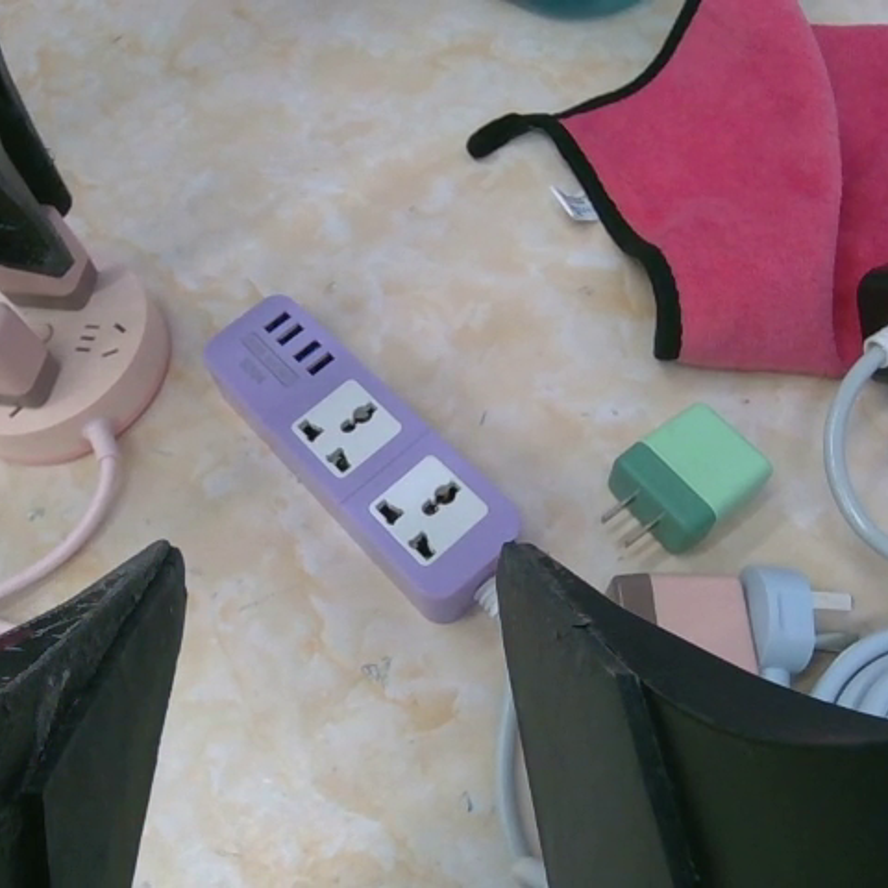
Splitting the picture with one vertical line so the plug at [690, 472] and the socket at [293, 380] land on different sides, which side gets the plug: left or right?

Right.

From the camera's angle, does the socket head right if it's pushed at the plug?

Yes.

